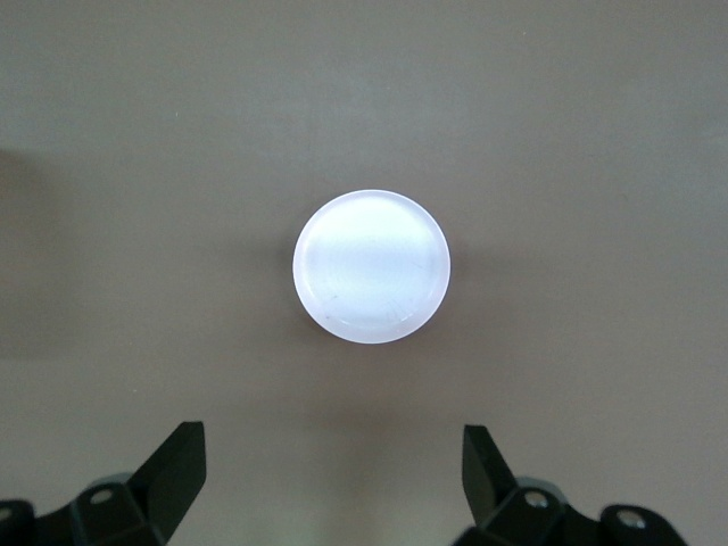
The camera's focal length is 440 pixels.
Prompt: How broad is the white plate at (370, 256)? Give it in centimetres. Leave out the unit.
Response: 18.4

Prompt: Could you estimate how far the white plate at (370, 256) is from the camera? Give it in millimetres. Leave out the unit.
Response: 525

